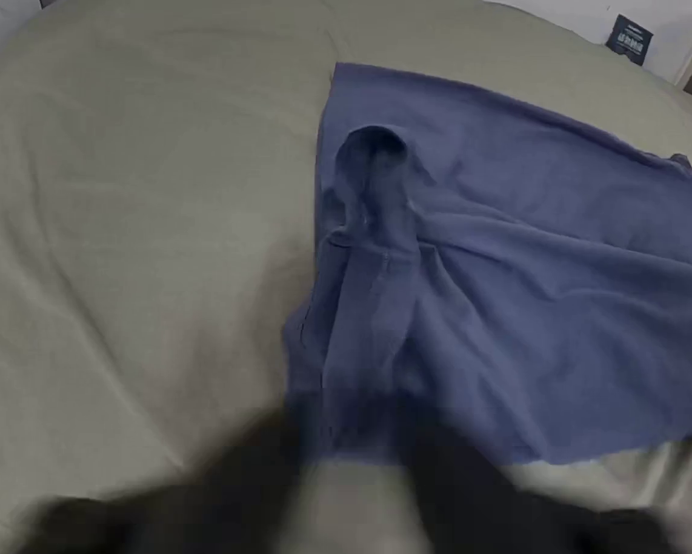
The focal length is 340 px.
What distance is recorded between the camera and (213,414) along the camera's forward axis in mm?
140

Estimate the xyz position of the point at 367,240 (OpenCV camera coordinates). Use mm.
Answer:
(11, -19, 179)

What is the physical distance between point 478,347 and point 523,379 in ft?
0.108

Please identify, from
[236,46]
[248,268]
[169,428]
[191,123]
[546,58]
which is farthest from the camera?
[546,58]

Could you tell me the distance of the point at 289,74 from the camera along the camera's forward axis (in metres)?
0.282

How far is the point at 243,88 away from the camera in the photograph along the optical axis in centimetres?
26.3

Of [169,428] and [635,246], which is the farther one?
[635,246]

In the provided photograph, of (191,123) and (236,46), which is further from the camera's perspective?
(236,46)

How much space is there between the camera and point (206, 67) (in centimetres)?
28.2

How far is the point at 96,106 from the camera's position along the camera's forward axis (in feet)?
0.792

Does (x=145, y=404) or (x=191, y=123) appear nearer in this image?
(x=145, y=404)

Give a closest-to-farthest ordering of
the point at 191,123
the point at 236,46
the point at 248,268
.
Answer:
the point at 248,268 → the point at 191,123 → the point at 236,46

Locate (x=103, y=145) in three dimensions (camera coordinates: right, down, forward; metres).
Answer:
(-0.193, -0.100, 0.215)

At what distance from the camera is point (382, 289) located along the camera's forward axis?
16.6cm

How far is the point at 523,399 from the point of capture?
0.153 metres

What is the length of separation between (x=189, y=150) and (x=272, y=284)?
4.99 inches

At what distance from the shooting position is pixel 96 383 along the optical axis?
0.454 feet

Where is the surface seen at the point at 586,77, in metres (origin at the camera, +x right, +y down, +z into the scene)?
(0.407, -0.332, 0.421)

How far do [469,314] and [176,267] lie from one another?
0.157 m

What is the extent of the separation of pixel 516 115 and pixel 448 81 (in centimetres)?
7.2

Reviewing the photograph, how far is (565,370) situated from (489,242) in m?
0.087

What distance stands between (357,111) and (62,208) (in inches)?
9.23

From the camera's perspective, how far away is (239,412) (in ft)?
0.468
